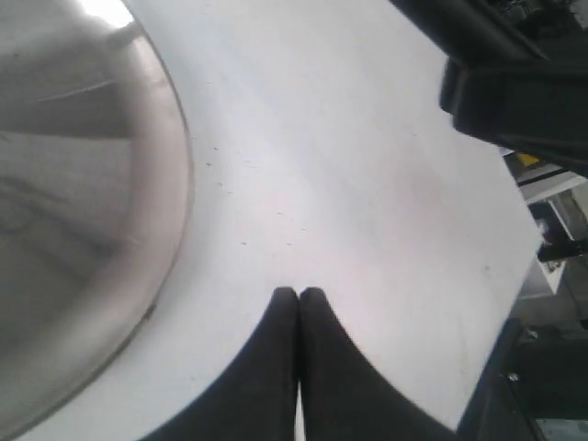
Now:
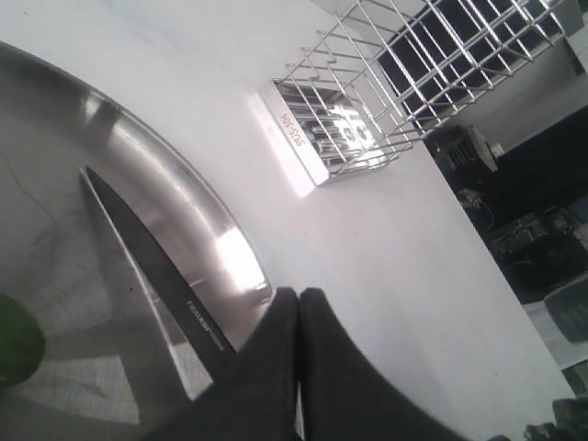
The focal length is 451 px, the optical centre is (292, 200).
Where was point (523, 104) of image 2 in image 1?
out of view
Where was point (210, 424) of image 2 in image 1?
on the gripper
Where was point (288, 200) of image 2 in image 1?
out of view
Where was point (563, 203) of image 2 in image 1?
out of view
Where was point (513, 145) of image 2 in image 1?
out of view
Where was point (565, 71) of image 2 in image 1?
out of view
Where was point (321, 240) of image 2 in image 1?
[234, 19]
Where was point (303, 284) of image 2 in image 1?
[212, 61]
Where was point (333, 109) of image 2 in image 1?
out of view
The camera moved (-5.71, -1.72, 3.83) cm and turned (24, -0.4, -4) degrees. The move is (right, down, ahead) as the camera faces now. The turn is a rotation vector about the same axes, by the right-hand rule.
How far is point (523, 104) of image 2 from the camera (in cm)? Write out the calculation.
In image 1: out of view, so can't triangulate
Depth ~ 310.3 cm
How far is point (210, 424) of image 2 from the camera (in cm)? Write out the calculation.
In image 1: it moves with the camera, so can't triangulate
Depth ~ 6.2 cm
